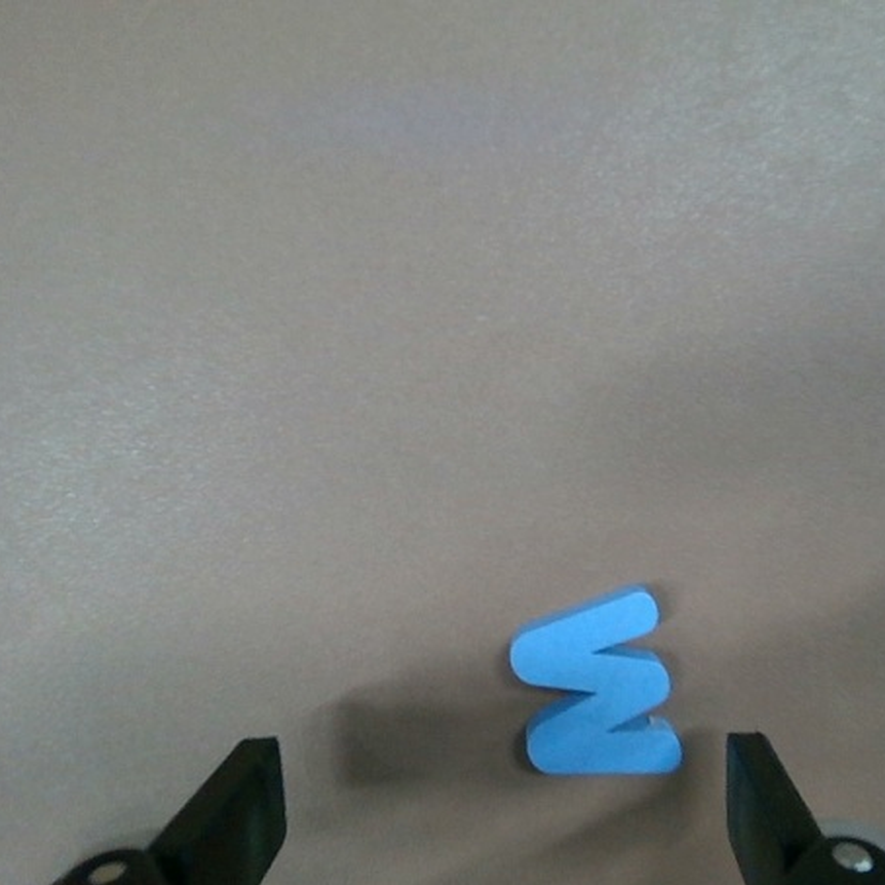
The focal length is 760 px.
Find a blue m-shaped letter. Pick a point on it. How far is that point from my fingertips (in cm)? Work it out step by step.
Where the fingertips would meet: pixel (505, 745), depth ≈ 16.4 cm
Blue m-shaped letter: pixel (601, 730), depth ≈ 15.8 cm
Ahead = object depth - fingertip depth = 15.8 - 16.4 = -0.6 cm
Right of the fingertips ≈ 2.0 cm
Down from the fingertips ≈ -0.5 cm
Total distance = √(ahead² + right² + down²) = √((-0.6)² + 2.0² + (-0.5)²) = 2.1 cm
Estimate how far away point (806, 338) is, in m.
0.161
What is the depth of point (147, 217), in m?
0.152
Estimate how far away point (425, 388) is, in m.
0.158
